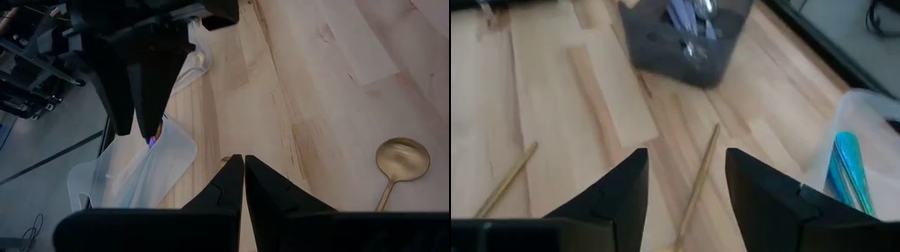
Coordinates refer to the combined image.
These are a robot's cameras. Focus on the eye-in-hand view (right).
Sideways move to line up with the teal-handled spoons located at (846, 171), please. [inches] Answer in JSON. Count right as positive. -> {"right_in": 6.1}
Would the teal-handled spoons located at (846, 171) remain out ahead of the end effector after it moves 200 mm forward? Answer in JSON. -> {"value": false}
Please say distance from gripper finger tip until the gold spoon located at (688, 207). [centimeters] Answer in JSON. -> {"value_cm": 16.7}
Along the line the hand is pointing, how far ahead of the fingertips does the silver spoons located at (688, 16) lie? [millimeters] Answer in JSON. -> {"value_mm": 348}
